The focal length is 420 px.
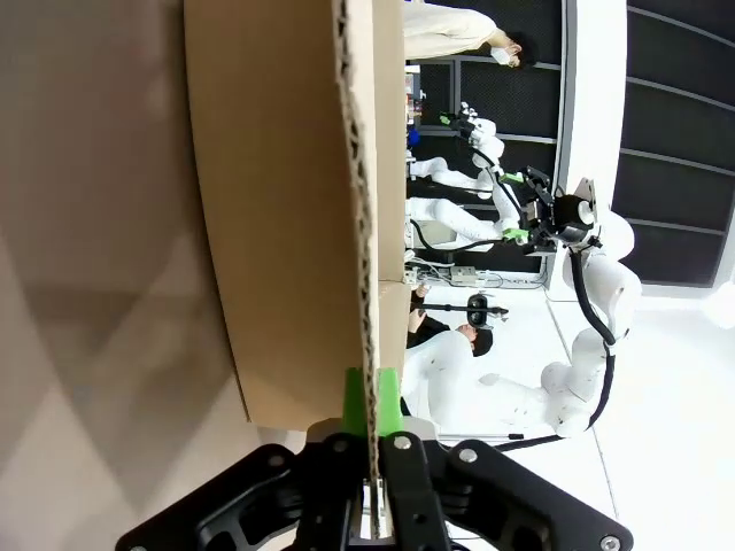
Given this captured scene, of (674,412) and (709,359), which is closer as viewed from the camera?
(674,412)

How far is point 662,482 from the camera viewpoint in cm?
239.6

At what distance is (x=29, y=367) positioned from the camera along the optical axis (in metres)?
0.100

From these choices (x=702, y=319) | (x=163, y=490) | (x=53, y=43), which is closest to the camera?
(x=53, y=43)

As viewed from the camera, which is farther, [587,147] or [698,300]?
[698,300]

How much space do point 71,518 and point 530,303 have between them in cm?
533.5

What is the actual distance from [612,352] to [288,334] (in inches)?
30.79

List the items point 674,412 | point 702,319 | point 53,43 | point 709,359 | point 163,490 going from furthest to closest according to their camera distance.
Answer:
point 702,319 → point 709,359 → point 674,412 → point 163,490 → point 53,43

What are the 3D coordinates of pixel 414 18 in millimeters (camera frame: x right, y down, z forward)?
(212, -1191, 1620)

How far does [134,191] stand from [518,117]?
483.5 cm

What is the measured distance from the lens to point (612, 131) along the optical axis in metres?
3.793

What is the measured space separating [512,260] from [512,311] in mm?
777

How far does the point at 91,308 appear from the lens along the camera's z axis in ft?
0.434

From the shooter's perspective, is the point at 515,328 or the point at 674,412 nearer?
the point at 674,412

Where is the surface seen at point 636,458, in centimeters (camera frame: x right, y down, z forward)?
(219.0, 143.5, 267.0)

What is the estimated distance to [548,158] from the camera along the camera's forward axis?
4405 millimetres

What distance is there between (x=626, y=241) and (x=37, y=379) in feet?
2.901

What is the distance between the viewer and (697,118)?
11.579 ft

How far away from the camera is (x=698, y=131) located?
11.801ft

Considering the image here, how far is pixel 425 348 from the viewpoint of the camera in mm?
987

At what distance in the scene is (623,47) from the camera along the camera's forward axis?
330.2cm

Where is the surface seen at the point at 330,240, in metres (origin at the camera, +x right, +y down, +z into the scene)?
(-0.016, -0.018, 0.181)

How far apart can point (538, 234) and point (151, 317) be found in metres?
0.634
